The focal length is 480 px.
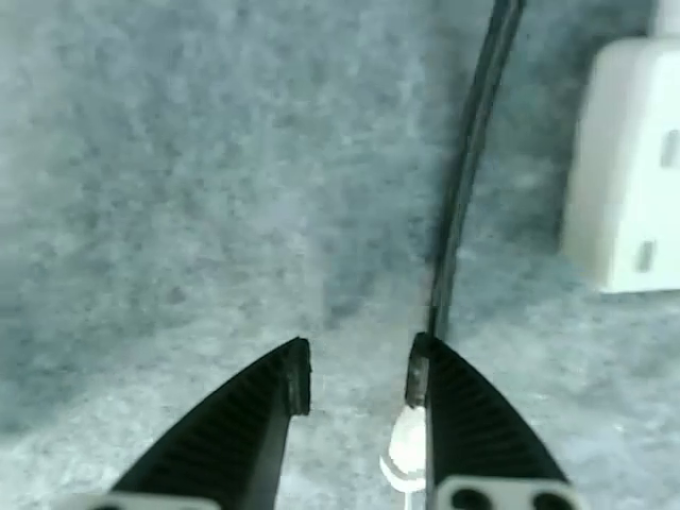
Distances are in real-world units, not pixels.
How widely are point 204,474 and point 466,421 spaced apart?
0.162ft

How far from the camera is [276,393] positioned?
4.02 inches

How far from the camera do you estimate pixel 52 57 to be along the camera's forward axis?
103 mm

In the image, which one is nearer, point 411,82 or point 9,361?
point 411,82

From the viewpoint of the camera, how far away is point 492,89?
0.103 meters

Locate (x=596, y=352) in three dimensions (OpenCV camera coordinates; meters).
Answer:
(0.066, 0.026, 0.130)

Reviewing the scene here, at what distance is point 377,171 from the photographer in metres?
0.112

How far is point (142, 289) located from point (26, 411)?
0.199ft

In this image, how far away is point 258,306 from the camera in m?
0.128

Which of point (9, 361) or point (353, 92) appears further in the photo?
point (9, 361)

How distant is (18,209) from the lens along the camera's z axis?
11.9 centimetres

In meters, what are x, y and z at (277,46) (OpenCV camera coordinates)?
(-0.015, -0.044, 0.101)

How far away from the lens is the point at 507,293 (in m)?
0.124

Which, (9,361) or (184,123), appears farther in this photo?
(9,361)

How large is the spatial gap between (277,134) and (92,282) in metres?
0.064

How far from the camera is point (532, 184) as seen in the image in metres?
0.112

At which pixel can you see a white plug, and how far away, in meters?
(404, 458), 0.149 meters

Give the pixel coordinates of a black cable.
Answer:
(468,180)
